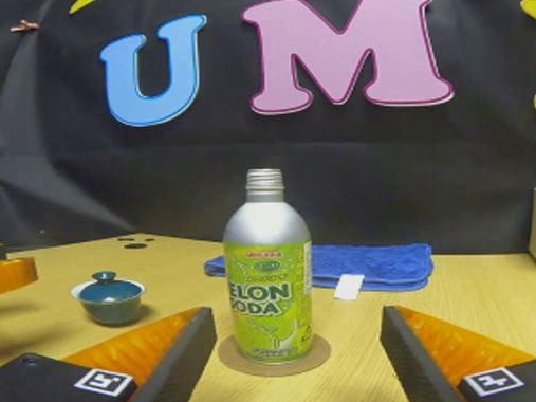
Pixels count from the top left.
In the image, is the bottle up or down from the coaster at (228, 353)?

up

Image question: is the coaster at (228, 353) up or down from the lid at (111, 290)?

down

I need the lid at the bottle. Do I move it left or right in the picture?

right

What horizontal direction, left or right, takes the lid to the coaster at (228, 353) in this picture?

right

